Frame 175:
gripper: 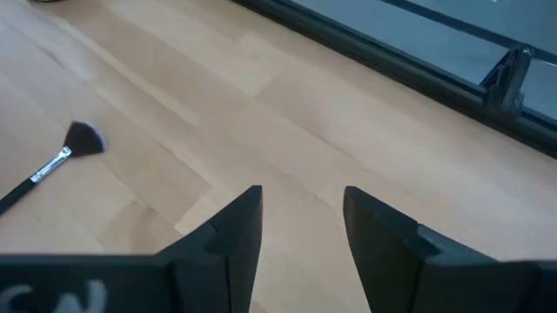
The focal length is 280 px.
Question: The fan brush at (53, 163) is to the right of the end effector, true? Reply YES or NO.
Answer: NO.

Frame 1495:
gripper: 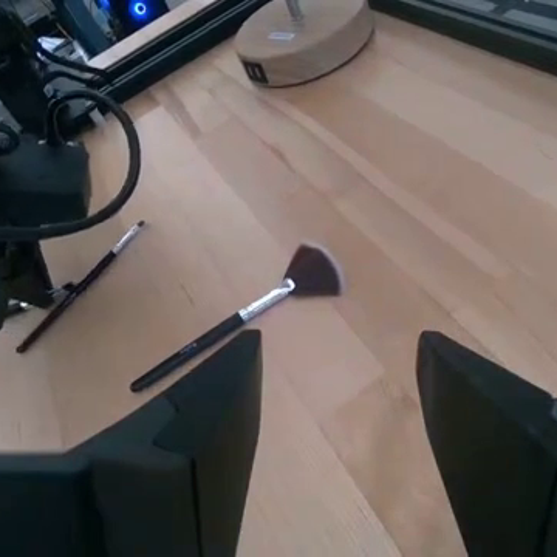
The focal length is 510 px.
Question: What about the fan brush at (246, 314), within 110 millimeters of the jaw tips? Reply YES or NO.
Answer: NO.

